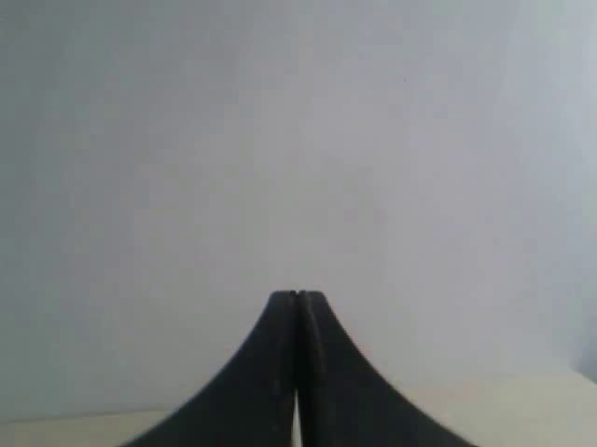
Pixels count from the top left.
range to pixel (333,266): 69.2 centimetres
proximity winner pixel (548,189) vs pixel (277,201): Pixel (277,201)
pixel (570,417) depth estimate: 69.8 centimetres
